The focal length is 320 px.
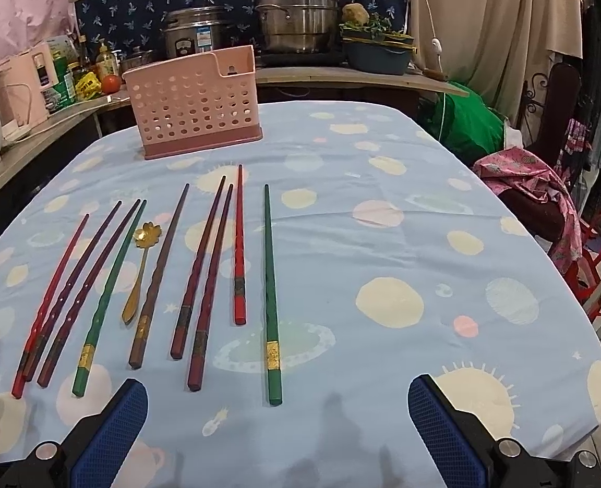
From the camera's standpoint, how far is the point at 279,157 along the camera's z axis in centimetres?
40.1

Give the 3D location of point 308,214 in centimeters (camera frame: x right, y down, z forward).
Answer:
(0.8, -2.7, 30.0)

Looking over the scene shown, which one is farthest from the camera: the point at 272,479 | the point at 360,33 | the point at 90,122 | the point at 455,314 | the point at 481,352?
the point at 360,33

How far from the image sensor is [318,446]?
141 mm

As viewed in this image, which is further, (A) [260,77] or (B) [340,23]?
(B) [340,23]

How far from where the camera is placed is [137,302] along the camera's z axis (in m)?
0.219

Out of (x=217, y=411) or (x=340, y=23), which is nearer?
(x=217, y=411)

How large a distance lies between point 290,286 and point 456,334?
0.122 m

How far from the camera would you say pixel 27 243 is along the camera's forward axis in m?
0.301

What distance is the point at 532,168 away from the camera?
93.0cm

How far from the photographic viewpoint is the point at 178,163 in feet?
1.363

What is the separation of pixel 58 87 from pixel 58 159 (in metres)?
0.325

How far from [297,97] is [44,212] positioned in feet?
2.526

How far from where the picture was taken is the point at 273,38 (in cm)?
93.0

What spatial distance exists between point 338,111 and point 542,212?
0.814 meters

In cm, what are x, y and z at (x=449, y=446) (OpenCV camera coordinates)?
(4.5, 5.7, 7.4)

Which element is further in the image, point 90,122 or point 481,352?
point 90,122

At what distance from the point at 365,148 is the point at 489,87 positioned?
127.4cm

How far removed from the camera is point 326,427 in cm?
14.9

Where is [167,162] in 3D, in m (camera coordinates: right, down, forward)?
(-0.185, -0.121, 0.425)

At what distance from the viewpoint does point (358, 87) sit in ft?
3.059

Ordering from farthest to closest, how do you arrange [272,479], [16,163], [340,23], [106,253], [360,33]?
1. [340,23]
2. [360,33]
3. [16,163]
4. [106,253]
5. [272,479]

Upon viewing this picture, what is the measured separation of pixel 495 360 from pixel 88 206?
45.4cm
